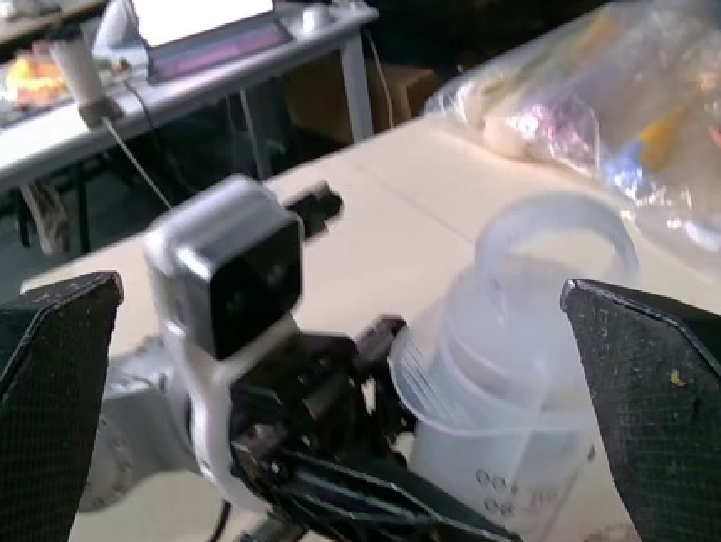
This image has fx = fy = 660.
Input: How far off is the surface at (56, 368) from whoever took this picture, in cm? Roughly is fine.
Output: approximately 7 centimeters
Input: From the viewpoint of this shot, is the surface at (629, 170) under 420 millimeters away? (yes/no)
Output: no
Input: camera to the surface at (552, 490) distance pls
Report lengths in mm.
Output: approximately 181 millimeters
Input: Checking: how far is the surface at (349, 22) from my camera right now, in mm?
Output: approximately 1559 millimeters
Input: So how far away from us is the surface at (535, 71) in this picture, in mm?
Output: approximately 721 millimeters
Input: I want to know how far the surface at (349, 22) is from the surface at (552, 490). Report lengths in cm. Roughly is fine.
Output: approximately 152 centimeters
